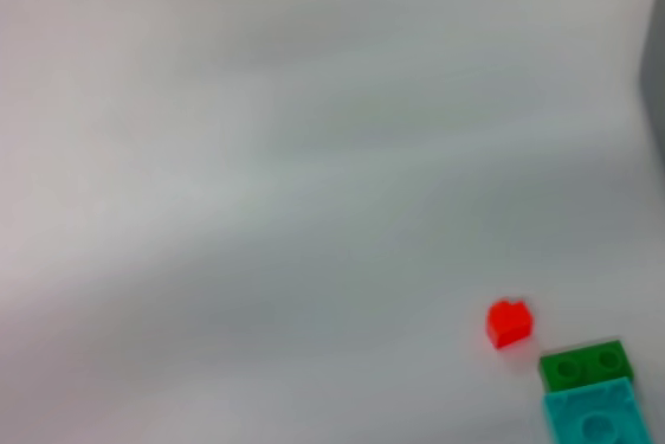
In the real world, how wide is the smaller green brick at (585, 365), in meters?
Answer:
about 0.014 m
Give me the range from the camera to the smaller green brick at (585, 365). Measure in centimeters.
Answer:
about 27.4 cm
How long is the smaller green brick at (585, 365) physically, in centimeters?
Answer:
about 3.2 cm
